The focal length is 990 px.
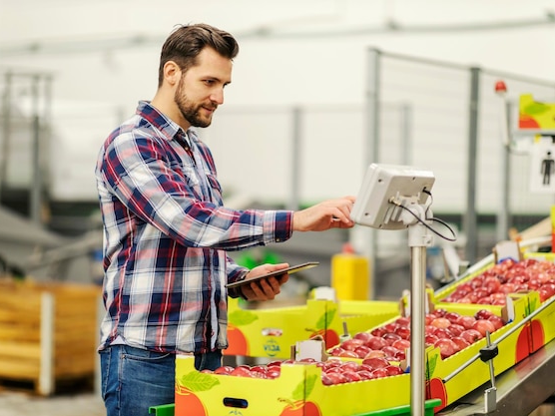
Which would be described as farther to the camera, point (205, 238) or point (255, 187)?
point (255, 187)

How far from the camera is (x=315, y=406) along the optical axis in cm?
206

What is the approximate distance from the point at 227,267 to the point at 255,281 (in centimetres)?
13

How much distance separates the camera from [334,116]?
9.82 m

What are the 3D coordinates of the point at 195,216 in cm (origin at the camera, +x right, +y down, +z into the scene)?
(-18, 2, 217)

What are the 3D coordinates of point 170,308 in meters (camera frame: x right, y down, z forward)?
(-0.25, 0.23, 2.30)

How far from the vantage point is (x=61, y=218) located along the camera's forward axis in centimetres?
1023

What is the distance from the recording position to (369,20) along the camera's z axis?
33.4 ft

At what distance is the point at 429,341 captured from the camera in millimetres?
2657

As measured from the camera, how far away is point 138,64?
464 inches

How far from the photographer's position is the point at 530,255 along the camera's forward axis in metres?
3.73

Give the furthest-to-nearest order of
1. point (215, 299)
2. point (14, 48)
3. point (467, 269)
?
1. point (14, 48)
2. point (467, 269)
3. point (215, 299)

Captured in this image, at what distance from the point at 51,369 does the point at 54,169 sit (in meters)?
3.66

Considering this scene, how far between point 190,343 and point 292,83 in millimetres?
8570

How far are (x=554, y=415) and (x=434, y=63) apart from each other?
1897mm

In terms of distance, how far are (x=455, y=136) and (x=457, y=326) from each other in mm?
5712

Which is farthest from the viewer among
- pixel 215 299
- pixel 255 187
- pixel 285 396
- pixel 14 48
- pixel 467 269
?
pixel 14 48

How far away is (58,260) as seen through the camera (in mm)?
8832

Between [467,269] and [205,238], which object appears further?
[467,269]

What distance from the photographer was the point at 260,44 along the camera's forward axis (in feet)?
35.9

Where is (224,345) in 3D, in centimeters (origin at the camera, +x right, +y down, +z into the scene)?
(-13, 34, 245)

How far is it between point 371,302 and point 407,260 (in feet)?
8.84

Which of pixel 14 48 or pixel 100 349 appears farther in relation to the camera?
pixel 14 48
